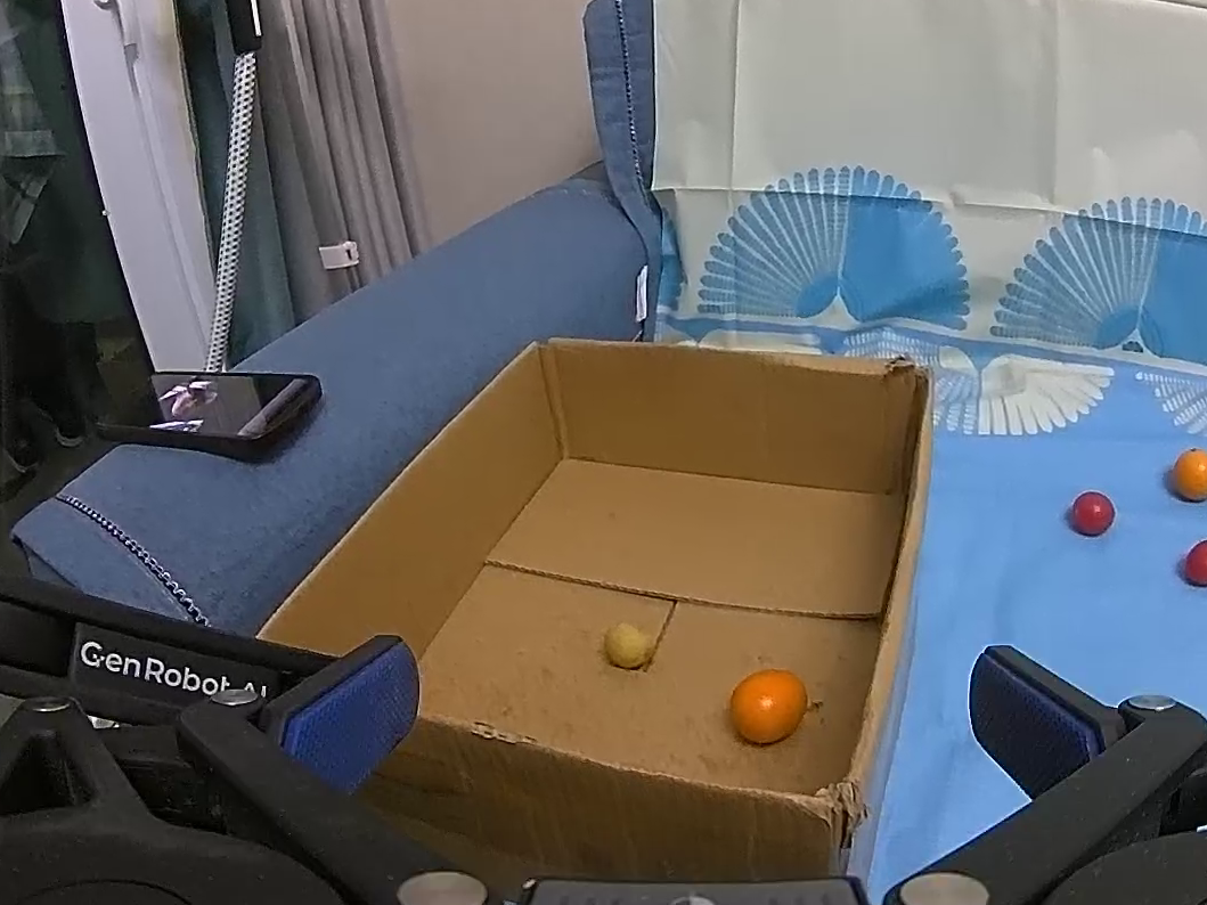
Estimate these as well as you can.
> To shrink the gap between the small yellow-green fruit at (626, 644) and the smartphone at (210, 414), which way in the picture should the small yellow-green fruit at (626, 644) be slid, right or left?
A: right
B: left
B
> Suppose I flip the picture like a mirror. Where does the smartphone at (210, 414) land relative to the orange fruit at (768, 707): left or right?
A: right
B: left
A
